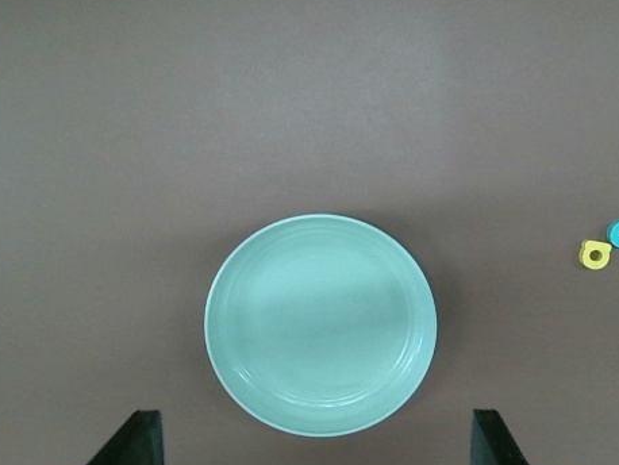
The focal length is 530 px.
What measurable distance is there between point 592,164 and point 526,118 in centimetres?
7.2

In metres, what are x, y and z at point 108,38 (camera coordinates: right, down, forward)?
(-0.167, -0.163, 0.448)

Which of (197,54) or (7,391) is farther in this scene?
(7,391)

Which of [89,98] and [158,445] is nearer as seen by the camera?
[158,445]

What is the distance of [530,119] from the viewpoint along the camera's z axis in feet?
1.425

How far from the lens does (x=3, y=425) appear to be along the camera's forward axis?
509 millimetres

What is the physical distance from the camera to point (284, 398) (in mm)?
475

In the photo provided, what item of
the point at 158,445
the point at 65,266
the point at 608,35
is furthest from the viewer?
the point at 65,266

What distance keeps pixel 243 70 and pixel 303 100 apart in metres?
0.056

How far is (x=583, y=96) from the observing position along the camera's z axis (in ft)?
1.404

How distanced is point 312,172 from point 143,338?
21.5cm

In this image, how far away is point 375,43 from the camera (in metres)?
0.434

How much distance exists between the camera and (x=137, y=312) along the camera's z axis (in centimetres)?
48.4

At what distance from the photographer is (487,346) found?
468mm

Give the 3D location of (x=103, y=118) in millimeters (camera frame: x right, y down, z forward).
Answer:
(-175, -98, 459)

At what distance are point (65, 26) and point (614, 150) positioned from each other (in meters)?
0.479

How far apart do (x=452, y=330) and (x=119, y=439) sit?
378 mm

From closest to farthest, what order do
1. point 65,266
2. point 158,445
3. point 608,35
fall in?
point 158,445 → point 608,35 → point 65,266

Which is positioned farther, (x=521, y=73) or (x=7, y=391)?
(x=7, y=391)

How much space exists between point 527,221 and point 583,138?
0.280 feet

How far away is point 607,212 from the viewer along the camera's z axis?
1.449 feet

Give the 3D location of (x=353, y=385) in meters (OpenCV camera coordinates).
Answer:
(0.040, 0.138, 0.472)

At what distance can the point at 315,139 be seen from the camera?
45.0 centimetres
